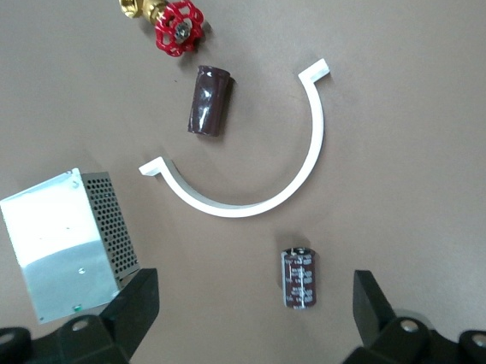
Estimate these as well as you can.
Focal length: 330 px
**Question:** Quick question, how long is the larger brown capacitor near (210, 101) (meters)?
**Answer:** 0.06 meters

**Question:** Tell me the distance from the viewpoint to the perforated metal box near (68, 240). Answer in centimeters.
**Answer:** 31 centimeters

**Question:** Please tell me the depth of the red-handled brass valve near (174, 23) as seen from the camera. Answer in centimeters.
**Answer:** 28 centimeters

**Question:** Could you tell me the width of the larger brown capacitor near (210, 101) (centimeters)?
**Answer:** 3 centimeters

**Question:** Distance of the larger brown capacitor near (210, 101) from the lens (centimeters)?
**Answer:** 30 centimeters

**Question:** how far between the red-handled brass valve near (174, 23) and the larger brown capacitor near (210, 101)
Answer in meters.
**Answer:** 0.07 meters

